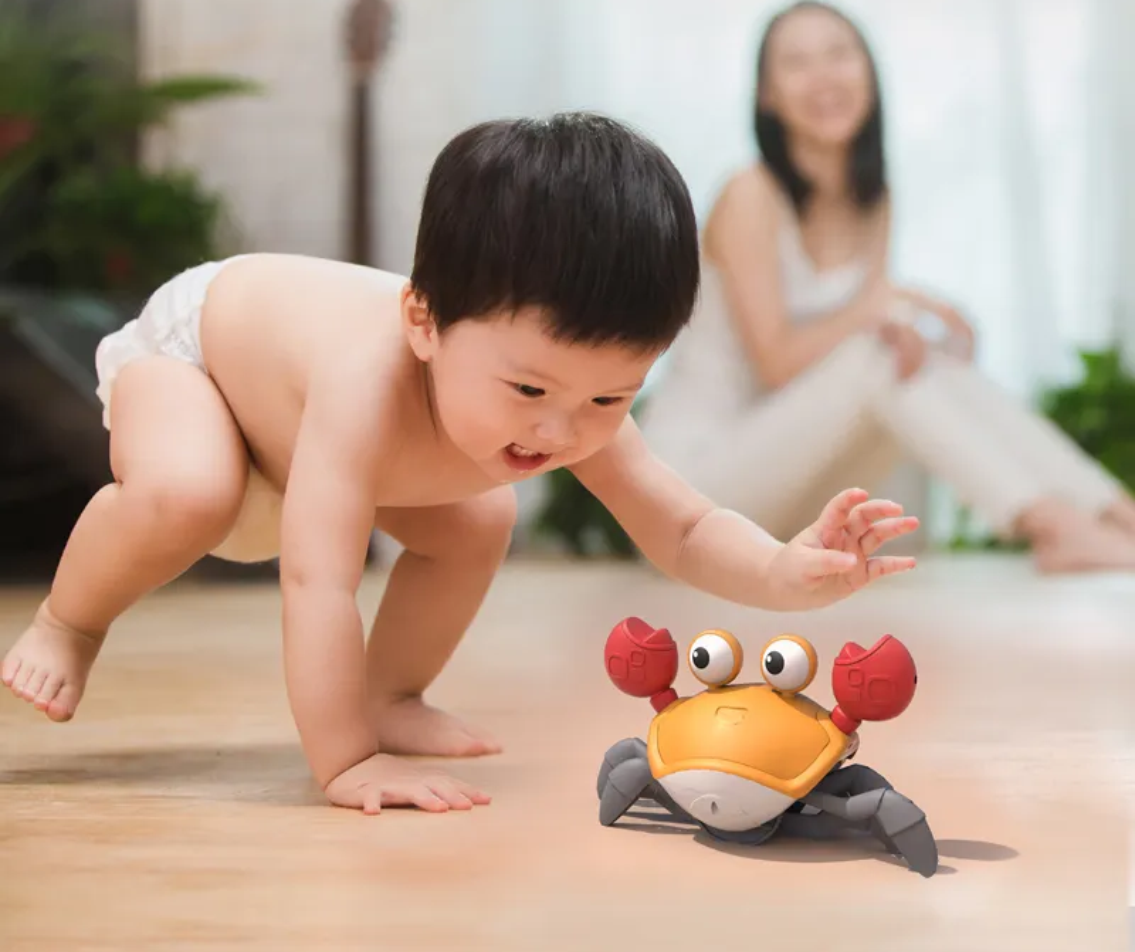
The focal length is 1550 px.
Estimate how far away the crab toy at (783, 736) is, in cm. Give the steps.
Edges: (598, 822), (928, 824)
True size ≈ 19.9 cm
Size in the image = √((928 − 598)² + (824 − 822)²) = 330 px
Depth = focal length × true size ÷ size in the image = 1550 × 19.9 ÷ 330 = 93.5 cm
